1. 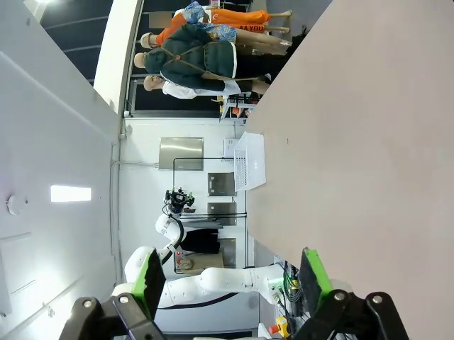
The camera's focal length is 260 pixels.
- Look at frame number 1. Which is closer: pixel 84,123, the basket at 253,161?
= basket at 253,161
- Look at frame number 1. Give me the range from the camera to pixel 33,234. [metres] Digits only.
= 1.70
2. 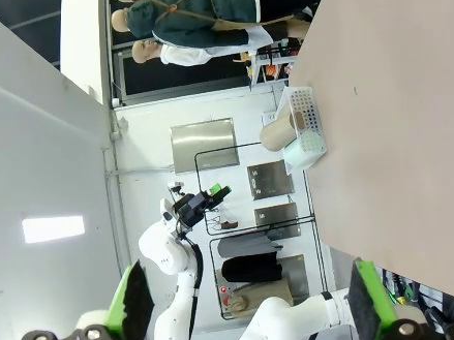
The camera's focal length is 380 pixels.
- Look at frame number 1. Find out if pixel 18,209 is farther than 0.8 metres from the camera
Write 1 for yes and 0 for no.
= 1
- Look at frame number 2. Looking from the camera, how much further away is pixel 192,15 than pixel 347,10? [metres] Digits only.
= 1.32
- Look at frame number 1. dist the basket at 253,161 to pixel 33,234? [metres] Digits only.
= 1.96
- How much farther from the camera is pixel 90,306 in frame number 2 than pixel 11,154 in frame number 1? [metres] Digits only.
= 1.58
